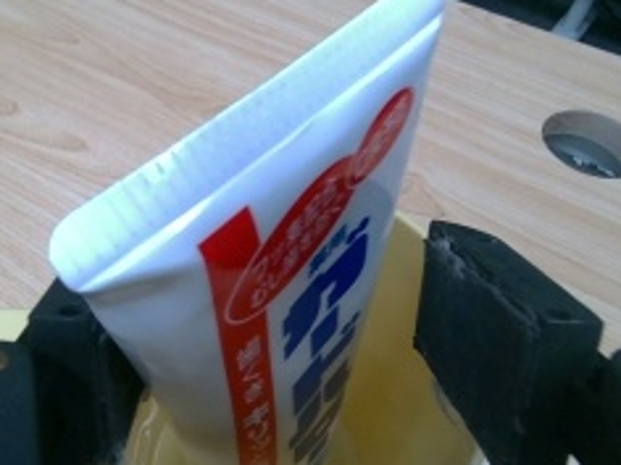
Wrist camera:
Q1. Depth estimate for point 364,437, please.
A1. 178 mm

Q2. How far away does point 501,80 sit from the point where this was shot?
A2. 337 mm

Q3. Tell me by how much point 259,30 is farther from the camera than point 509,332.
A3. 270 mm

